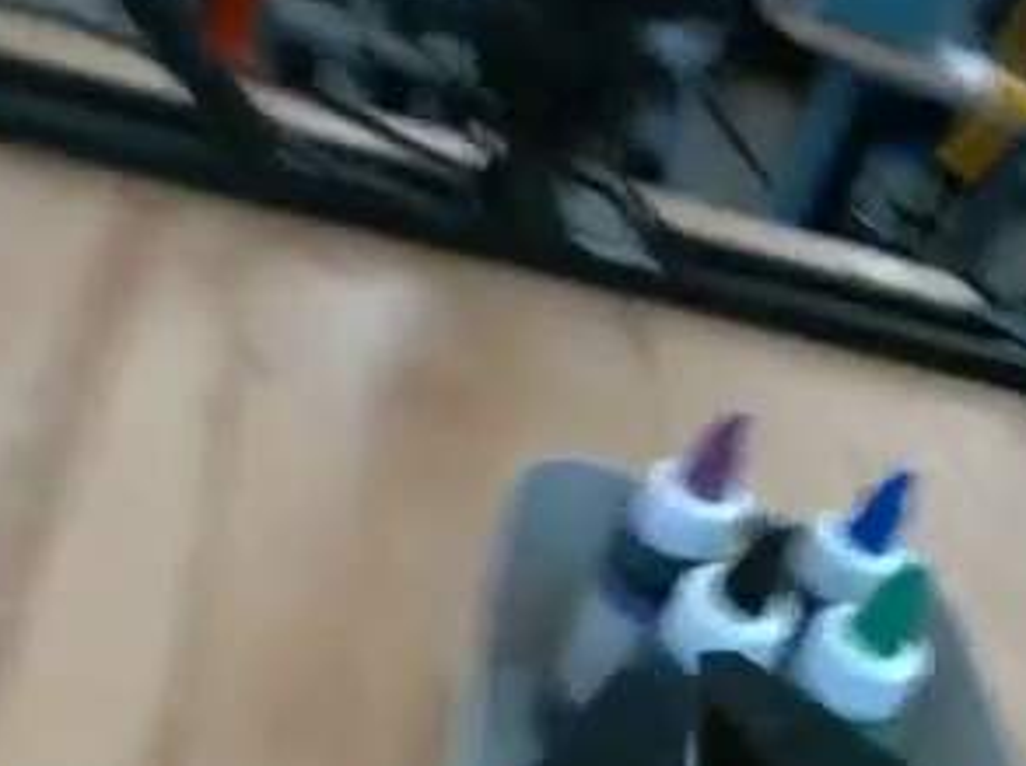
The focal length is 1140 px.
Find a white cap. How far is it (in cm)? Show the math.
Pixel: (863, 683)
Edge pixels: (802, 639), (912, 694)
Size in the image = √((912 - 802)² + (694 - 639)²) = 123 px
Real size ≈ 2.9 cm
Depth = focal length · real size / size in the image = 1140 · 2.9 / 123 = 26.9 cm
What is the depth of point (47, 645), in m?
0.317
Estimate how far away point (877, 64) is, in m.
2.137
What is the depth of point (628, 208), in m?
0.638
